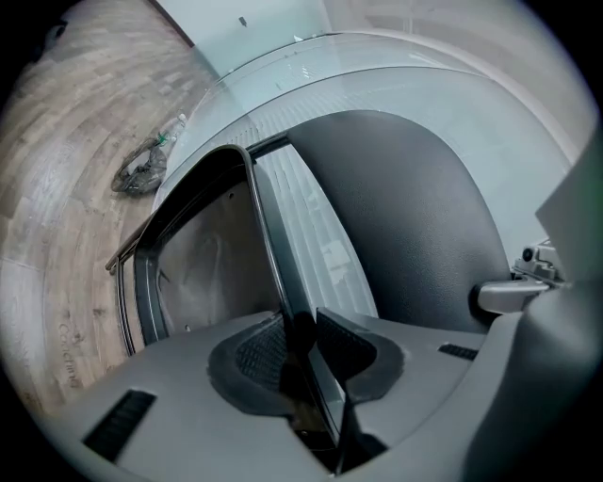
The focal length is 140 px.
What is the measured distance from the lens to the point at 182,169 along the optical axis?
1.852 ft

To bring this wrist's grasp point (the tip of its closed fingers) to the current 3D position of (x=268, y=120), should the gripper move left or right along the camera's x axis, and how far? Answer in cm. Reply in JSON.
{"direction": "left", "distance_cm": 14.6}

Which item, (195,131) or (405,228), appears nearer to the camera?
(405,228)

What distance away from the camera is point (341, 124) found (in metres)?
0.15

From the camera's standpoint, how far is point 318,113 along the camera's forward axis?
38.7cm

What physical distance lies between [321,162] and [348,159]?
1.21 inches

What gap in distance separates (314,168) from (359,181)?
55mm

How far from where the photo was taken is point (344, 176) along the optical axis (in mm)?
146

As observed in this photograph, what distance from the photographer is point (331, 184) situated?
15.0 cm

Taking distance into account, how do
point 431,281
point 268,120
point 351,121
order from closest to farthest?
point 431,281 → point 351,121 → point 268,120

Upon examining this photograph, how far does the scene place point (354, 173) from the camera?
0.14 m

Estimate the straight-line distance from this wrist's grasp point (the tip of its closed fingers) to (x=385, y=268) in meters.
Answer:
0.08

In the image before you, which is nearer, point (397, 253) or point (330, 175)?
point (397, 253)

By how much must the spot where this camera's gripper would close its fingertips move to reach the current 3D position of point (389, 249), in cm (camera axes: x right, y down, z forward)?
(7.6, -4.6, 1.4)

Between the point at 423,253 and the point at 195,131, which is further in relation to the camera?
the point at 195,131

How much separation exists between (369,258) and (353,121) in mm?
176

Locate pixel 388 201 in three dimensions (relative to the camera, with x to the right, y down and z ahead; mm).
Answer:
(88, -41, 129)

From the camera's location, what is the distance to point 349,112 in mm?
152

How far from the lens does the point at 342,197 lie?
5.70 inches

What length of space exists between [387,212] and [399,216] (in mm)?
13

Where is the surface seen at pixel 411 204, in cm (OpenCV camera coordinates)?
(11.1, -3.8, 12.2)

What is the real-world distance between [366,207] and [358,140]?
3.42 inches

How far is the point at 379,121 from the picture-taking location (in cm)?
14.1

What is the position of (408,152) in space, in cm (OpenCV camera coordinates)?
(12.3, -10.4, 12.6)

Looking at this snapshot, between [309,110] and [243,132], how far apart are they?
0.28m

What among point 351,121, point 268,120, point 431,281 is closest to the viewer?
point 431,281
